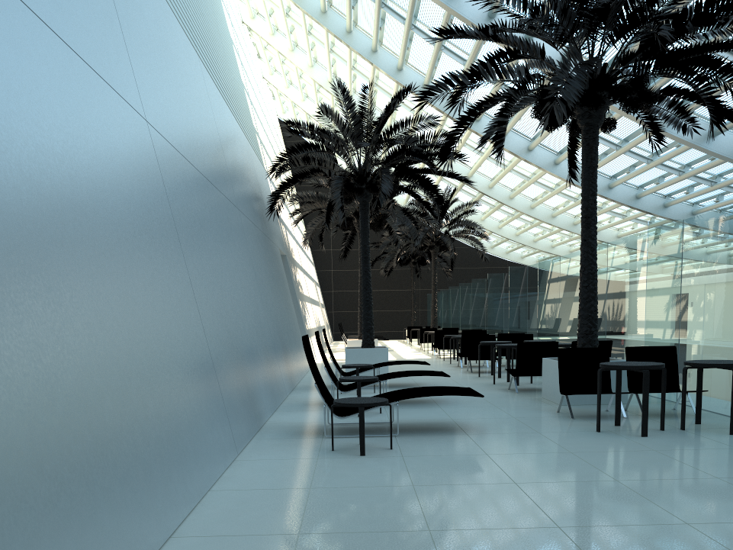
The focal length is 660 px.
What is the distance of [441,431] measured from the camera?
7.61m

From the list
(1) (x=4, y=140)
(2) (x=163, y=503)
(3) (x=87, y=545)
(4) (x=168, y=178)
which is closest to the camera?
(3) (x=87, y=545)

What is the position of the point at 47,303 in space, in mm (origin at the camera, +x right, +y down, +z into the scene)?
(-1560, 139, 3285)

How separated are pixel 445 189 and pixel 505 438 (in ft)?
76.4

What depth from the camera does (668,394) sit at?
9.66 meters

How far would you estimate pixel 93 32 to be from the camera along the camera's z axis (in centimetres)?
563

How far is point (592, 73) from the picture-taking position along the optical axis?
10.4m

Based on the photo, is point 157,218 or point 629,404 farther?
point 629,404

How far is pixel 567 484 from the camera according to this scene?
503 cm

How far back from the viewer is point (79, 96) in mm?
4789

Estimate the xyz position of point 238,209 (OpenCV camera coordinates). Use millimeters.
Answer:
(-2161, -1075, 11619)

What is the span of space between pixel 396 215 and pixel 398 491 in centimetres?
1692

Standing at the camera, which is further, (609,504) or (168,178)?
(168,178)

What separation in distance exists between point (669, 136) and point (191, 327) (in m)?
13.8

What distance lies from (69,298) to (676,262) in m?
8.68

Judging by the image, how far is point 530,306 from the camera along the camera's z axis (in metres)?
17.9

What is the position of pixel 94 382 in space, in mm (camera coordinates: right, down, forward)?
(-1464, 573, 3540)

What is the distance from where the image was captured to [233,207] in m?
11.1

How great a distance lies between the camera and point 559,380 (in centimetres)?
891

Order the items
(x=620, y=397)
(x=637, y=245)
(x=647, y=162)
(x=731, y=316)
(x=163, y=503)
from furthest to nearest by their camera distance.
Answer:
(x=647, y=162), (x=637, y=245), (x=731, y=316), (x=620, y=397), (x=163, y=503)

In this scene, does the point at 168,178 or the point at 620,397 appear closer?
the point at 168,178

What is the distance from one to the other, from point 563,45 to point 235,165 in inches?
237

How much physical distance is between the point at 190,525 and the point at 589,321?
299 inches
